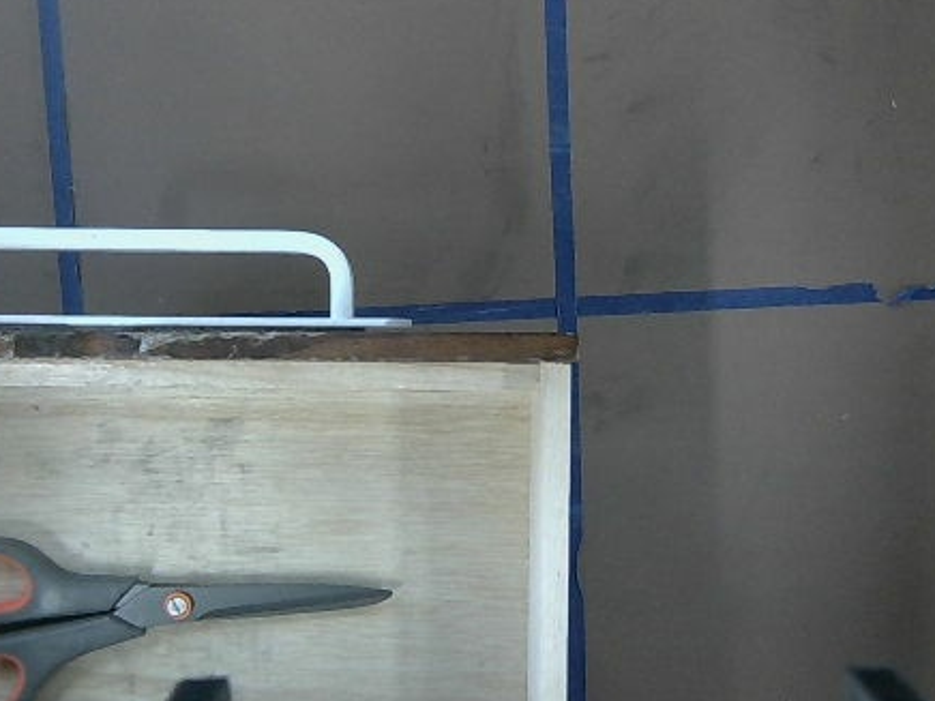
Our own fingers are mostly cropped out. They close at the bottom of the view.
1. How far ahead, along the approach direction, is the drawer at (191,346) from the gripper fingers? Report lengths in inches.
About 6.4 inches.
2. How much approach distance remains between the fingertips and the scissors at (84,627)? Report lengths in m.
About 0.212 meters.
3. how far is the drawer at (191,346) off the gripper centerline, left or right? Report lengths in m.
Left 0.096 meters.
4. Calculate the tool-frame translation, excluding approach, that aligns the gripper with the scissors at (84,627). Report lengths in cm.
Left 15.3 centimeters, down 7.5 centimeters.
